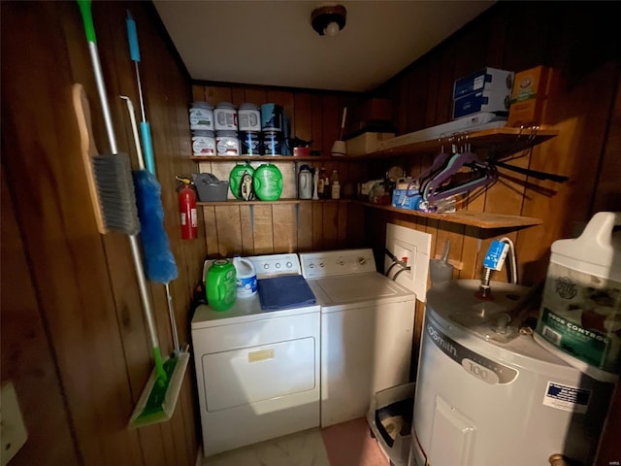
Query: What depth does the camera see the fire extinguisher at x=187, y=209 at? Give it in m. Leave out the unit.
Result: 1.509
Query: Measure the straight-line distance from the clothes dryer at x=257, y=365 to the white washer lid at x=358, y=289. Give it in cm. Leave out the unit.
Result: 75.4
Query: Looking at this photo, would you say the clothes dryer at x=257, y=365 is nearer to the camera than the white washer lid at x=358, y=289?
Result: Yes
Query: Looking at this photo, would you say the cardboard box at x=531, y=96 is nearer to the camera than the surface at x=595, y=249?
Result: No
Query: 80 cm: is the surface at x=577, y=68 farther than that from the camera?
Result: Yes
